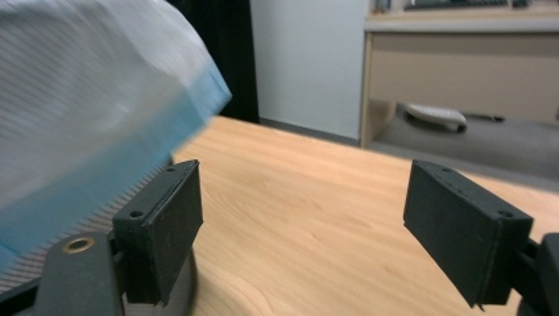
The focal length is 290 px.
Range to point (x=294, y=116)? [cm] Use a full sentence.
Measured from the camera, point (x=294, y=116) is 190.5 cm away.

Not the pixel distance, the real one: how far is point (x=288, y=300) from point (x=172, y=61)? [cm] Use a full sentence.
Point (x=288, y=300) and point (x=172, y=61) are 24.7 cm apart.

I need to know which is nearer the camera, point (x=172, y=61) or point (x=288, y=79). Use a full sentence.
Between point (x=172, y=61) and point (x=288, y=79), the one closer to the camera is point (x=172, y=61).

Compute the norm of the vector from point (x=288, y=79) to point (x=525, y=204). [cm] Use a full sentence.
The 3D distance between point (x=288, y=79) and point (x=525, y=204) comes to 153.4 cm.

